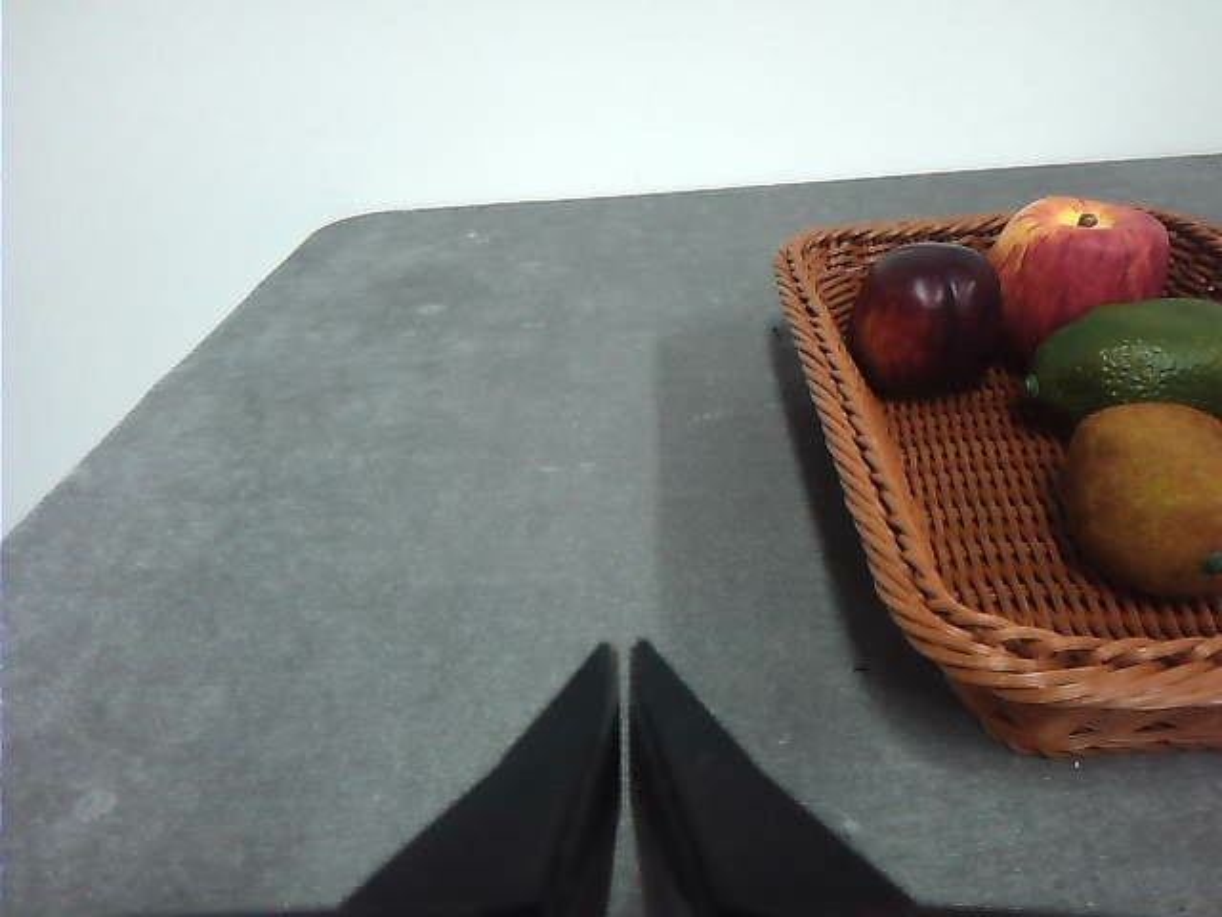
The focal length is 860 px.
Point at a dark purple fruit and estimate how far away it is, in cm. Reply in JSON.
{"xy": [927, 316], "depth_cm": 35.2}
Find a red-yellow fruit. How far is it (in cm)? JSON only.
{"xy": [1079, 268], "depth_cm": 34.8}
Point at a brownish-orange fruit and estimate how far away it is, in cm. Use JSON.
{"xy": [1146, 497], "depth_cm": 25.3}
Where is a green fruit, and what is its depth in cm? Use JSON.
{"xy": [1137, 352], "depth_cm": 31.2}
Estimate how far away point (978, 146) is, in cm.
69.2
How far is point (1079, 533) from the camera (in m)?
0.278
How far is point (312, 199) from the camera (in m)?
0.709
